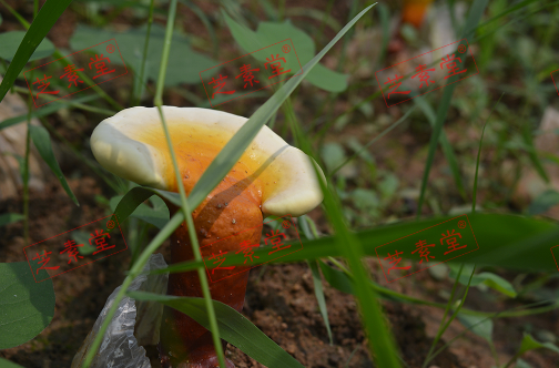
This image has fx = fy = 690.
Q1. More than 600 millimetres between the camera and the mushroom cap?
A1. no

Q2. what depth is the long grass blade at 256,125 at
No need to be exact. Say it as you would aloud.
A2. two hundred seventy millimetres

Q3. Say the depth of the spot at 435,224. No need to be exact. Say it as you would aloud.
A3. two hundred twenty-one millimetres

